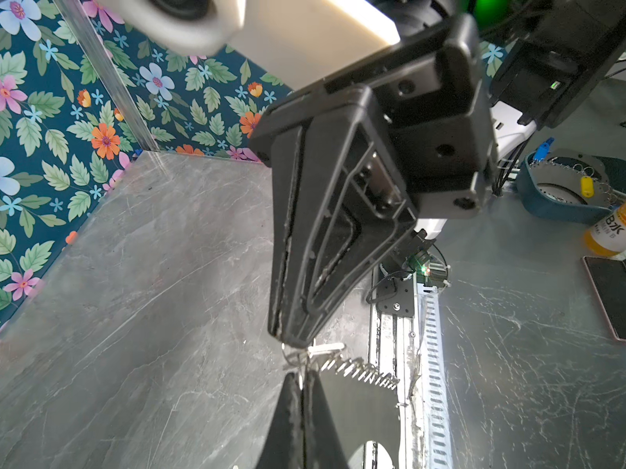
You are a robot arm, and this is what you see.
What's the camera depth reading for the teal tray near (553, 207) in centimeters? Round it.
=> 61 centimeters
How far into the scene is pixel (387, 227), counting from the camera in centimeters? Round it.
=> 12 centimeters
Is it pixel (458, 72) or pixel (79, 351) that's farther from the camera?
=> Pixel (79, 351)
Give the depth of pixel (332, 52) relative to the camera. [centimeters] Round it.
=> 10 centimeters
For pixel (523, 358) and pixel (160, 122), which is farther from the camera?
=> Pixel (160, 122)
